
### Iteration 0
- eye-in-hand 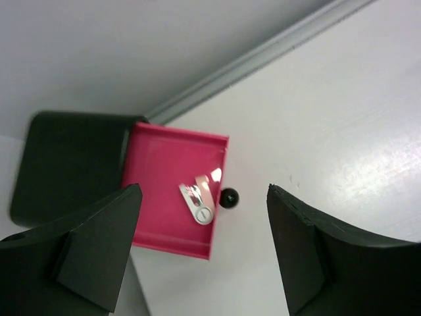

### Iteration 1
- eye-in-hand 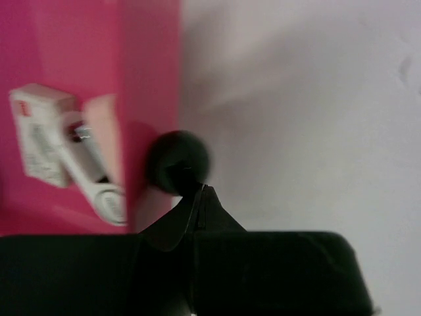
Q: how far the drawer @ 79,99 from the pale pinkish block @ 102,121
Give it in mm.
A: 39 millimeters.
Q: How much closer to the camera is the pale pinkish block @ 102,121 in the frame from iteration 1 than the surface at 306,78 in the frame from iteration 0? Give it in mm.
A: 358 millimeters.
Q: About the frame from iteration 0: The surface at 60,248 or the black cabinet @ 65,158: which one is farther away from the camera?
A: The black cabinet @ 65,158.
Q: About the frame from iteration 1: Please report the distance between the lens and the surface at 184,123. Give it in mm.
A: 254 millimeters.
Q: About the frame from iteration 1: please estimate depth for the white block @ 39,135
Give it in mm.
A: 142 millimeters.
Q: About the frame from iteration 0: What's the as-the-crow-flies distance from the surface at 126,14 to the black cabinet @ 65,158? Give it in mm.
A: 226 millimeters.
